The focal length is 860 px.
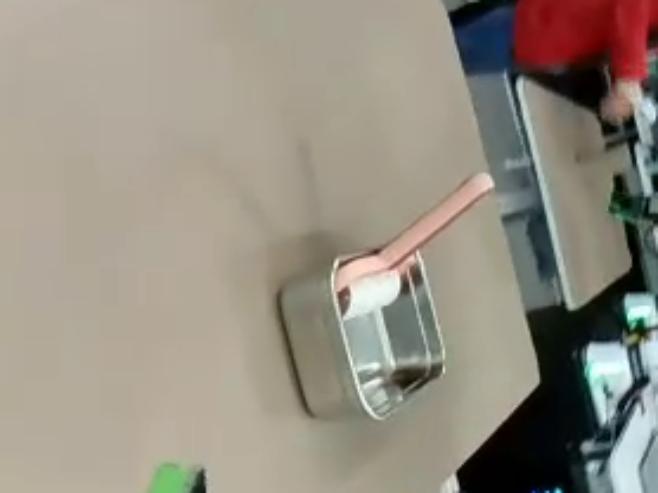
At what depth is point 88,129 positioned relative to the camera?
506 mm

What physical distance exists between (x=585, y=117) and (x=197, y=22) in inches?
92.26

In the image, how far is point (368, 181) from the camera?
0.842 meters

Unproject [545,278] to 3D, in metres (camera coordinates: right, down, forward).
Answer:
(0.519, 0.078, 2.025)

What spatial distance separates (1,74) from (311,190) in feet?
1.111

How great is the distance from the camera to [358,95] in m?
0.877

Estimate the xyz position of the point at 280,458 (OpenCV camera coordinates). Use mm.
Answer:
(-36, 150, 601)

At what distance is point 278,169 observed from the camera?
0.695 m

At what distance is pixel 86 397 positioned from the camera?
1.496 ft

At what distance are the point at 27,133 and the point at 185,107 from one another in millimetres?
159

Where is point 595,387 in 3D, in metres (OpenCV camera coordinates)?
(0.646, 0.347, 2.014)

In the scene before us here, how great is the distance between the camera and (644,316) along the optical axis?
2.654m

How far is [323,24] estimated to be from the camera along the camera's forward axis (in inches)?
32.85

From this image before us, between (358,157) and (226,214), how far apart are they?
0.833 feet

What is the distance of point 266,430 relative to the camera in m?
0.594

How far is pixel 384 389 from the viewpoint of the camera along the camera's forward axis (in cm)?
73.1

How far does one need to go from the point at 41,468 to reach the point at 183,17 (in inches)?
13.75

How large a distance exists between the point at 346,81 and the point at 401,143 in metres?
0.121
